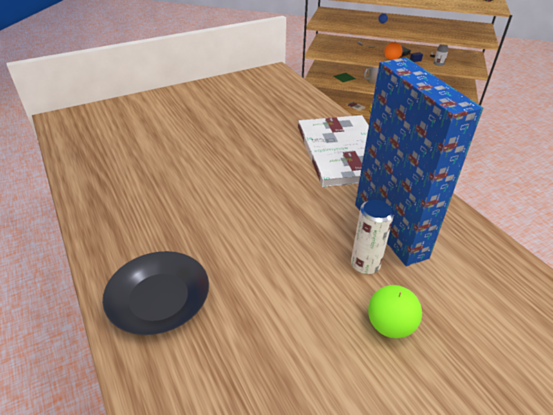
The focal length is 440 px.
Q1. depth of the plate at 155,292
Use mm. Digits only.
A1. 740

Q2. Quick one: depth of the book at 335,148 in mm? Digits only.
A2. 1040

Q3. Estimate the depth separation of the point at 144,223 relative to the box at 415,153. Use mm. Digits only.
A3. 184

Q4. State how much farther from the camera the point at 379,198 is than the can at 371,236. Use mm. Digits only.
A4. 107

Q5. Depth estimate for the point at 113,275, please. Use mm. Digits only.
A5. 744

Q6. Quick one: depth of the point at 395,227 in mm? Digits only.
A6. 794

Q7. If I'm looking through this camera, how far away is the point at 175,298 in mm? Digits only.
A7. 732

Q8. Distance of the point at 452,371 from the lens in mm? Digits only.
A8. 645

